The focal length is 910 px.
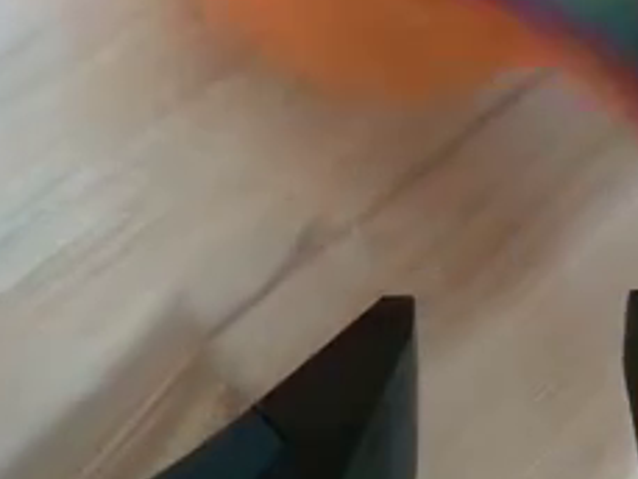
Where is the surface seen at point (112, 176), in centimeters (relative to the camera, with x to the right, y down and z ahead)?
(-3.0, -1.0, 13.9)

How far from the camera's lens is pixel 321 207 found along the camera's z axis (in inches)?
6.07

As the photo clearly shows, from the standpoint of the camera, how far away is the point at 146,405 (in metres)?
0.138

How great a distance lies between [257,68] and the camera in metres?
0.151

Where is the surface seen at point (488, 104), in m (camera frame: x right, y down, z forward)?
(0.034, -0.027, 0.173)

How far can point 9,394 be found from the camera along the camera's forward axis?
0.130 meters

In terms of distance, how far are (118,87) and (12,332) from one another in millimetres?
39

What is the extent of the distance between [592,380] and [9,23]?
0.123 meters

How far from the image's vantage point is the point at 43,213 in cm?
13.4

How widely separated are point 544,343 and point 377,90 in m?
0.059

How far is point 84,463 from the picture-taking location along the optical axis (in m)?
0.133

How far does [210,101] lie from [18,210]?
34 millimetres

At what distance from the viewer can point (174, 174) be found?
0.143m

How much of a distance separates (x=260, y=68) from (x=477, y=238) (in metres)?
0.052

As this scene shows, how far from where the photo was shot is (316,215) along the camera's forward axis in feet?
0.504

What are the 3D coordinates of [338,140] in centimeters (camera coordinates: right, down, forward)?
(0.4, -1.7, 15.7)

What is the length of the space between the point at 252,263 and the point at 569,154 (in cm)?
7.4

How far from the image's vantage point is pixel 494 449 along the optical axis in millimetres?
165
